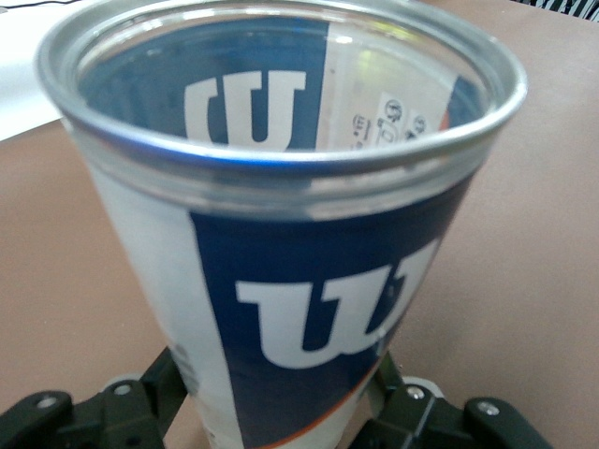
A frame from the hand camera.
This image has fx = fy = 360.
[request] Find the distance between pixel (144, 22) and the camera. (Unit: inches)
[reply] about 4.1 in
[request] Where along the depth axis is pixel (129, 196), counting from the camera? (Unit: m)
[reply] about 0.060 m
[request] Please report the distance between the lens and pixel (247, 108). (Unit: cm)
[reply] about 13.5 cm
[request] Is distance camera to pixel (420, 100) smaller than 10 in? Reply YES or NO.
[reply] YES
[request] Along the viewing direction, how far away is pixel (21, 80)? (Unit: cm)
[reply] about 46.6 cm
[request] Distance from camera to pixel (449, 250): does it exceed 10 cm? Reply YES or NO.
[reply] YES
